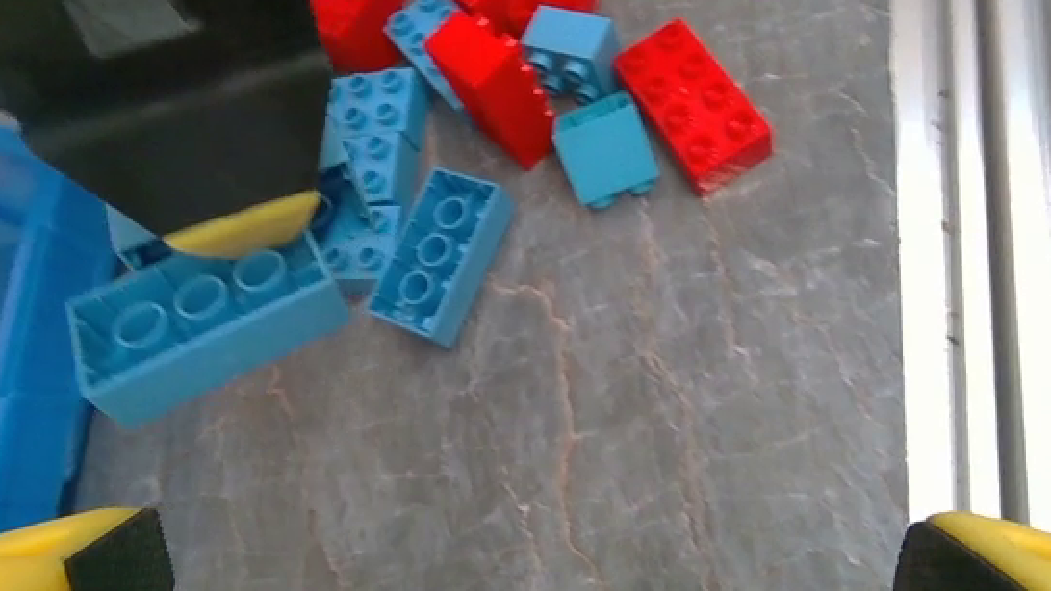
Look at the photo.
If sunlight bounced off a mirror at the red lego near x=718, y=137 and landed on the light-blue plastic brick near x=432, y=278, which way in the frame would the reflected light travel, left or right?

left

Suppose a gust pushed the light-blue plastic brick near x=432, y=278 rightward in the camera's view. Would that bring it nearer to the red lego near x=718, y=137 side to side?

yes

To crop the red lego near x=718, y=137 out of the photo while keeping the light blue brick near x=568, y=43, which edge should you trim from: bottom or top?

bottom

